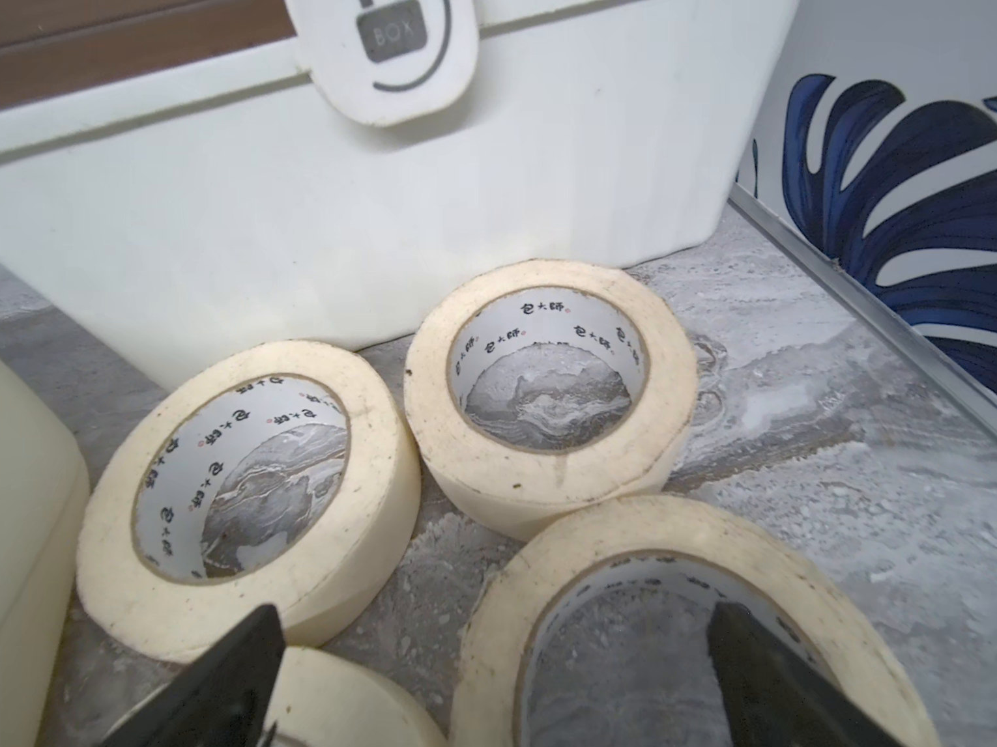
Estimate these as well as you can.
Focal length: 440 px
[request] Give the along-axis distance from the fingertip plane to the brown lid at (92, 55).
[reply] 8.3 centimetres
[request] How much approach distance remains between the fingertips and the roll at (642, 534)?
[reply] 3.6 centimetres
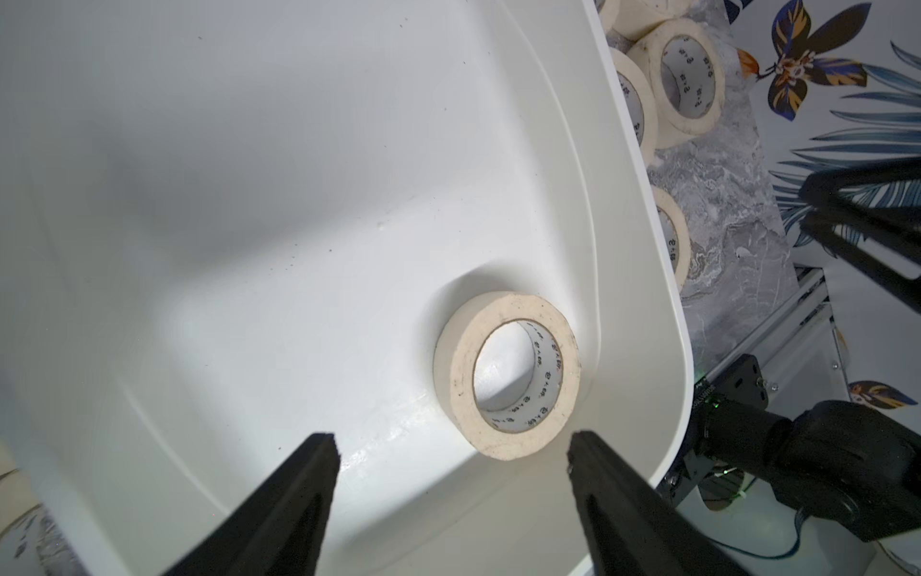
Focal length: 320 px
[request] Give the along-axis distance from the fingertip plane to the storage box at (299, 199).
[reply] 15.8 centimetres
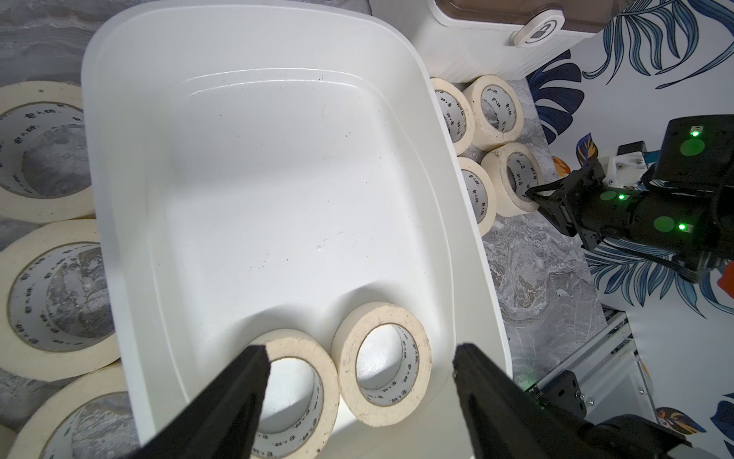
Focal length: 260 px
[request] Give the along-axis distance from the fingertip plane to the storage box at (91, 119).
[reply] 13.2 centimetres
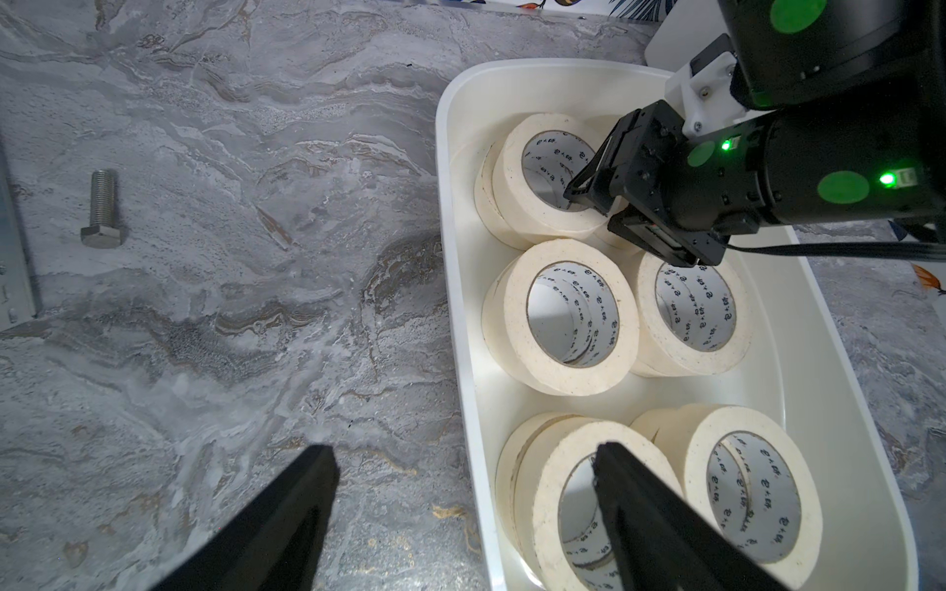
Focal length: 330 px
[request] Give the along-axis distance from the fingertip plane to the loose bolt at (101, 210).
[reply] 20.3 centimetres
